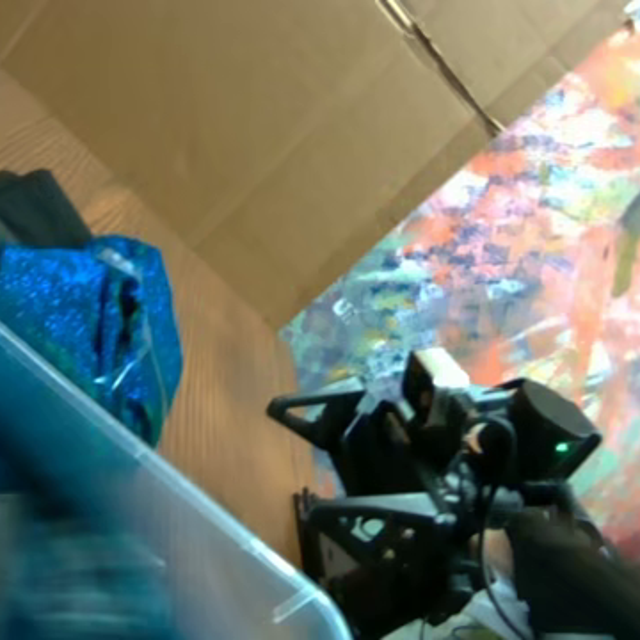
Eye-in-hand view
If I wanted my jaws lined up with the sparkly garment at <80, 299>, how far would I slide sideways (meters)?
Left 0.129 metres.
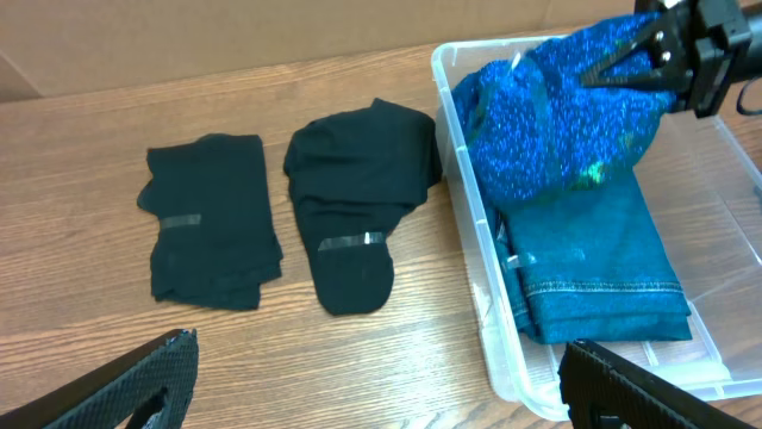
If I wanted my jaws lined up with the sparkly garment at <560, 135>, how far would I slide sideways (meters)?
Right 0.163 metres.
